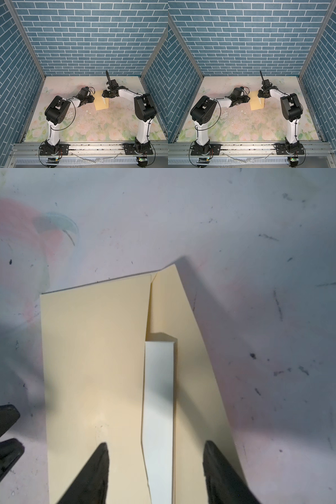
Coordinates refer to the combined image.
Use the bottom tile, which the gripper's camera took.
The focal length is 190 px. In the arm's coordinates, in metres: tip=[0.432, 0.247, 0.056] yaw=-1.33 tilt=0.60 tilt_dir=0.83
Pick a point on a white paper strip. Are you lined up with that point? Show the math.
White paper strip: at (159, 400)
Going straight down, the gripper lands at: (170, 425)
Offset right in the image ≈ -0.008 m
Offset up in the image ≈ 0.015 m
Image right, in the arm's axes = (cos(yaw), sin(yaw)) = (cos(-1.33), sin(-1.33)) = (0.238, -0.971)
Image up, in the arm's axes = (-sin(yaw), cos(yaw)) = (0.971, 0.238)
Move = offset right × image right + offset up × image up = -0.008 × (0.238, -0.971) + 0.015 × (0.971, 0.238) = (0.013, 0.011) m
Target = tip + move = (0.432, 0.247) + (0.013, 0.011) = (0.445, 0.258) m
Length of the move = √(0.013² + 0.011²) = 0.017 m
Lined up (within 0.02 m)? 0.017 < 0.02, so yes
